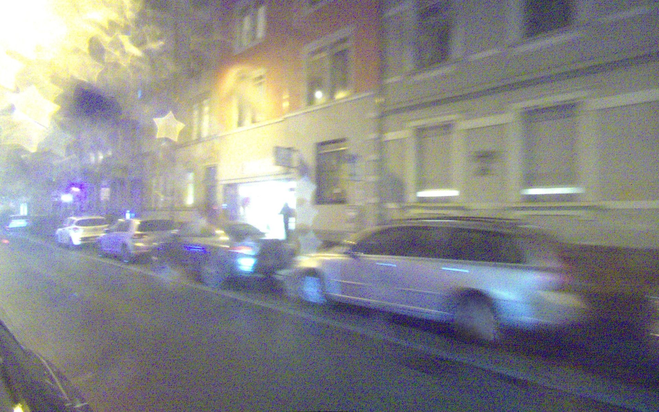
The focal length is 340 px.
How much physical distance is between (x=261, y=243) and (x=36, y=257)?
1086cm

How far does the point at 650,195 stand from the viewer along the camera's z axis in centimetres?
627

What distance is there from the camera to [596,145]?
678 centimetres

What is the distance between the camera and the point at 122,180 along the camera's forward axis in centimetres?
2469

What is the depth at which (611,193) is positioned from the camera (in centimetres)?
662

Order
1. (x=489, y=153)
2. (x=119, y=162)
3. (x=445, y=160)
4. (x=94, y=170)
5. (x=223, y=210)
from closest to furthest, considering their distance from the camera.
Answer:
(x=489, y=153) < (x=445, y=160) < (x=223, y=210) < (x=119, y=162) < (x=94, y=170)

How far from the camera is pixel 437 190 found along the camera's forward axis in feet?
30.5

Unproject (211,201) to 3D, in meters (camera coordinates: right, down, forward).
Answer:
(-5.76, -0.20, 17.56)

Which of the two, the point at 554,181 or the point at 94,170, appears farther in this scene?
the point at 94,170

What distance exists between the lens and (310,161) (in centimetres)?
1192

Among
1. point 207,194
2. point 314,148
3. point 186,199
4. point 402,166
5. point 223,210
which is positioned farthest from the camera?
point 186,199

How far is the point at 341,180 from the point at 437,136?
380 cm

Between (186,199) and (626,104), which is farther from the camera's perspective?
(186,199)

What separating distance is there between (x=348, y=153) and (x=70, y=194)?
113ft

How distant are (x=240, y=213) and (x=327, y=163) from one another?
494cm

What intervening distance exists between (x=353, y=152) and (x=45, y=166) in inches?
1947

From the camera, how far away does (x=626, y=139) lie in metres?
6.50

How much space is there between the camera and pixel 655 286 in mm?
6105

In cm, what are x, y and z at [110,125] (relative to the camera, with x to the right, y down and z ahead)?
(-1691, -605, 2702)

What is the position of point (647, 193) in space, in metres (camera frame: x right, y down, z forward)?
(5.93, -0.20, 6.28)

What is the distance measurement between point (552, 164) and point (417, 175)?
123 inches

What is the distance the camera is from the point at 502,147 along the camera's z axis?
26.1ft
